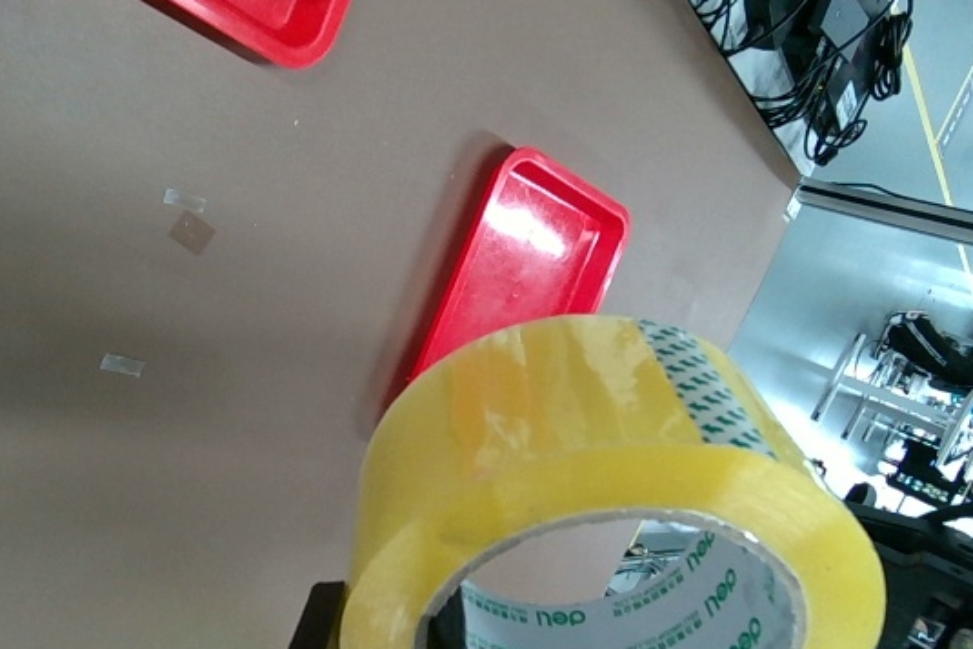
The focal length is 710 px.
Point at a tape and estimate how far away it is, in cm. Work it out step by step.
Pixel: (573, 420)
Edge pixels: (356, 536), (867, 542)
Size in pixels = √((867 − 356)² + (542 − 536)²) = 511 px
Physical size ≈ 9.4 cm
Depth = focal length × physical size ÷ size in pixels = 710 × 9.4 ÷ 511 = 13.1 cm
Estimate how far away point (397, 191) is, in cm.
64.9
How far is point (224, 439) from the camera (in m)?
0.626
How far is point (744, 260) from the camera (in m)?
1.236
